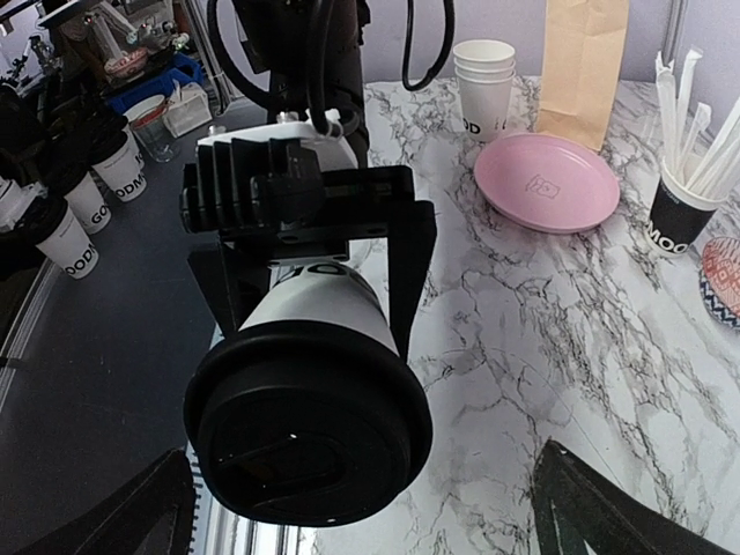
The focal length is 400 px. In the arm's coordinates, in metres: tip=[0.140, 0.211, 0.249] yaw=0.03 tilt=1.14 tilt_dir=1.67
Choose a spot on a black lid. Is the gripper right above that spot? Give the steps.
Black lid: pixel (309, 421)
Going straight down, the gripper lands at: (377, 493)
Error right in the picture ~ -0.017 m
Error up in the picture ~ 0.018 m
Picture right, in the arm's axes = (cos(yaw), sin(yaw)) = (cos(0.03), sin(0.03)) = (1.000, 0.030)
Picture up, in the arm's axes = (-sin(yaw), cos(yaw)) = (-0.030, 1.000)
Move = error right * picture right + error up * picture up = -0.017 * (1.000, 0.030) + 0.018 * (-0.030, 1.000) = (-0.018, 0.017) m
Target = tip + move = (0.140, 0.211) + (-0.018, 0.017) = (0.122, 0.228) m
Distance to move = sqrt((-0.018)**2 + 0.017**2) = 0.025 m
Lined up (within 0.02 m)? 0.025 >= 0.02, so no
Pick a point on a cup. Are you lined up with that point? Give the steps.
Cup: pixel (682, 213)
Going straight down, the gripper lands at: (377, 493)
Error right in the picture ~ 0.330 m
Error up in the picture ~ 0.240 m
Picture right, in the arm's axes = (cos(yaw), sin(yaw)) = (cos(0.03), sin(0.03)) = (1.000, 0.030)
Picture up, in the arm's axes = (-sin(yaw), cos(yaw)) = (-0.030, 1.000)
Move = error right * picture right + error up * picture up = 0.330 * (1.000, 0.030) + 0.240 * (-0.030, 1.000) = (0.323, 0.250) m
Target = tip + move = (0.140, 0.211) + (0.323, 0.250) = (0.463, 0.461) m
Distance to move = sqrt(0.323**2 + 0.250**2) = 0.408 m
Lined up (within 0.02 m)? 0.408 >= 0.02, so no
